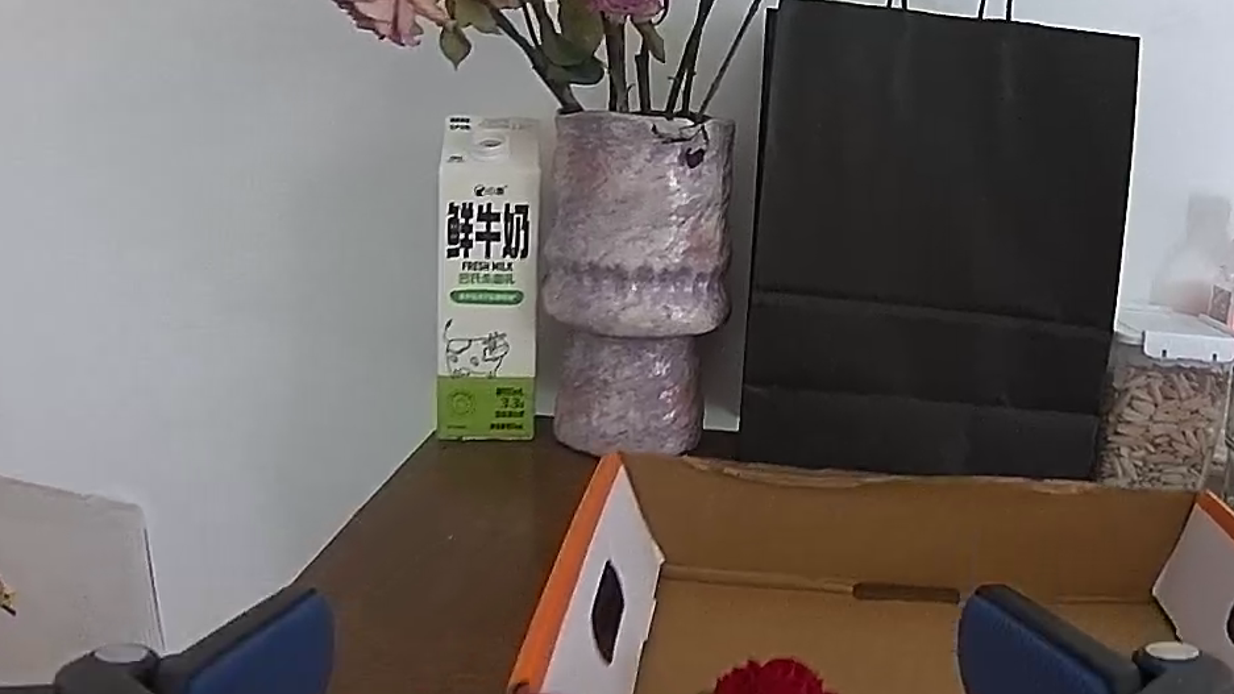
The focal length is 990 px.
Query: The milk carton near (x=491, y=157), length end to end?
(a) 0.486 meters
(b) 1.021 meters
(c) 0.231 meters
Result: (c) 0.231 meters
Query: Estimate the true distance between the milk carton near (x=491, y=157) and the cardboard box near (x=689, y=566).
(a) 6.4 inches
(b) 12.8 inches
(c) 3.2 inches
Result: (b) 12.8 inches
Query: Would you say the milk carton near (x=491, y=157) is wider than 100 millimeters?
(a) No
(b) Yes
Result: (a) No
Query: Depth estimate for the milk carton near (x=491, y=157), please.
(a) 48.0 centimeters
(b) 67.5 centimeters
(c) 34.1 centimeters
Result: (b) 67.5 centimeters
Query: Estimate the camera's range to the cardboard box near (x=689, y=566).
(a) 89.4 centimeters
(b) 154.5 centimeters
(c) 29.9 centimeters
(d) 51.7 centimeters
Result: (d) 51.7 centimeters
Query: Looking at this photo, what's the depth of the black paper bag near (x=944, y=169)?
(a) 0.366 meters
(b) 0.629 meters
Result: (b) 0.629 meters
